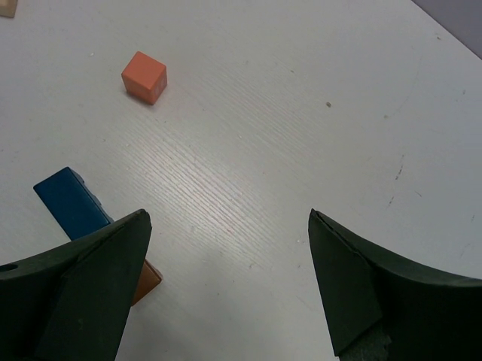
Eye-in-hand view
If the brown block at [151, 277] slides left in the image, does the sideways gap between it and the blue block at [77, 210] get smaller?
yes
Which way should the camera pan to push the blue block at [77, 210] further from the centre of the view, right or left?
right
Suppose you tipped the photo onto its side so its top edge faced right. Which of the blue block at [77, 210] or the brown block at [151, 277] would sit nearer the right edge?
the blue block
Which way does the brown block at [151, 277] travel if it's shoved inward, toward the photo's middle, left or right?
right
